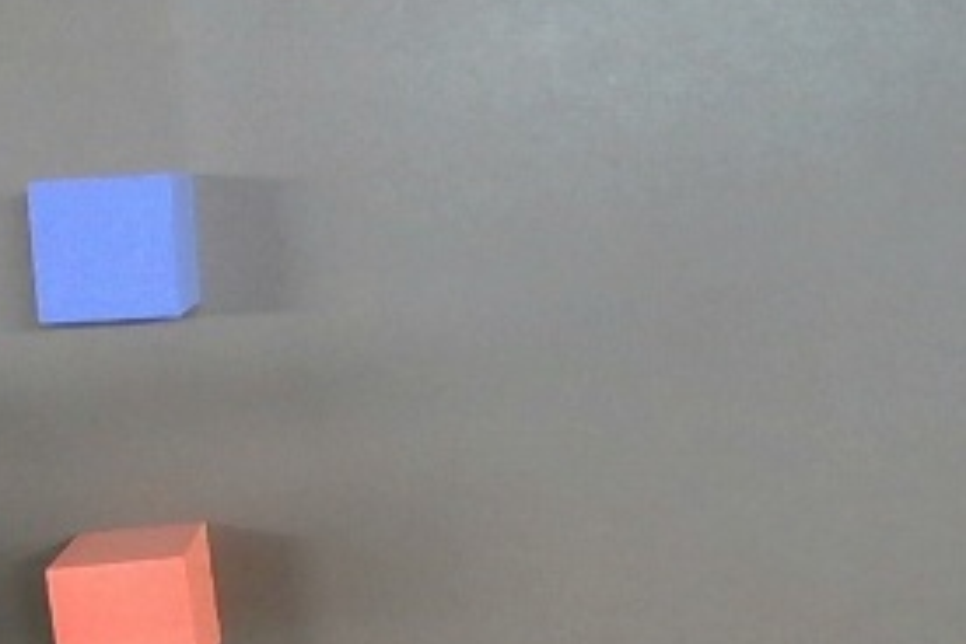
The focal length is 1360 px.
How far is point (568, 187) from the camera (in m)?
0.62
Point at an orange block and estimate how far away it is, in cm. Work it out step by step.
Location: (131, 589)
Endpoints: (55, 620), (215, 602)
Size in the image = √((215 − 55)² + (620 − 602)²) = 161 px
True size ≈ 7.1 cm
Distance = focal length × true size / size in the image = 1360 × 7.1 / 161 = 60.0 cm
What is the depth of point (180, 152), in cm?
62.5
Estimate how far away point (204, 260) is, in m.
0.63
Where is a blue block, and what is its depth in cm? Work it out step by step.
Location: (117, 239)
Endpoints: (34, 253), (195, 245)
Size in the image = √((195 − 34)² + (253 − 245)²) = 161 px
True size ≈ 6.7 cm
Distance = focal length × true size / size in the image = 1360 × 6.7 / 161 = 56.6 cm
